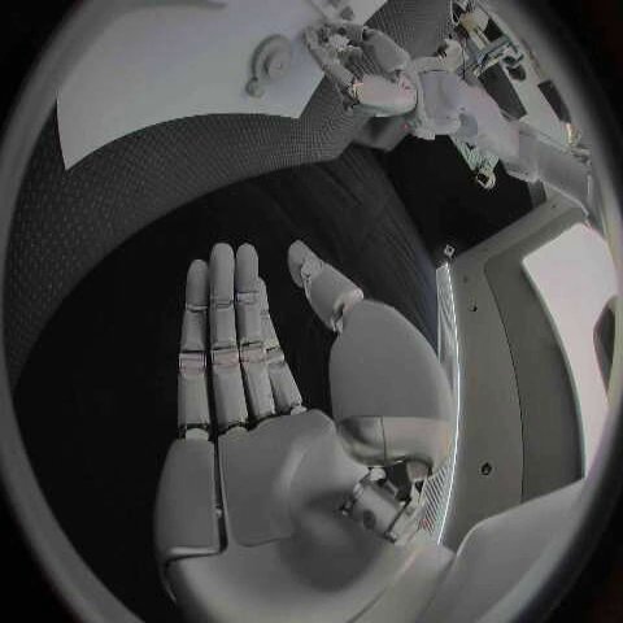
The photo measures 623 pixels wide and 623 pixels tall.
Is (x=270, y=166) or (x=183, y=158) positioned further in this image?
(x=270, y=166)

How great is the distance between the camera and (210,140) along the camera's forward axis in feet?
0.632

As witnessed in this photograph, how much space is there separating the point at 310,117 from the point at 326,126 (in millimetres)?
116

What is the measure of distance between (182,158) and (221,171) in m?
0.102

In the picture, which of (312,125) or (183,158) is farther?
(312,125)

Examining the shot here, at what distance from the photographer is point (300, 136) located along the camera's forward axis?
1.225ft

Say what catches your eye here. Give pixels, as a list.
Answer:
- board (169, 66)

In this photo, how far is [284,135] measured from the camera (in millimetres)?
324

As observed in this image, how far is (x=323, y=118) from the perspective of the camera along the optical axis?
0.366 metres

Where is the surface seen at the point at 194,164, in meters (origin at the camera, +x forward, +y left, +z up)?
(0.200, 0.174, 0.182)

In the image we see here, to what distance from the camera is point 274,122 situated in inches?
10.46

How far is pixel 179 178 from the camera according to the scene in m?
0.196

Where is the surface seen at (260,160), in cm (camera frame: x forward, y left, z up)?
(33.5, 10.6, 27.6)

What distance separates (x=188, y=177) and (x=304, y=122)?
0.293 m

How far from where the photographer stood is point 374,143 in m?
1.149

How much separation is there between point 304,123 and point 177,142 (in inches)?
12.39

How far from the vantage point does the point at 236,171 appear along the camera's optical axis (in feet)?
0.999
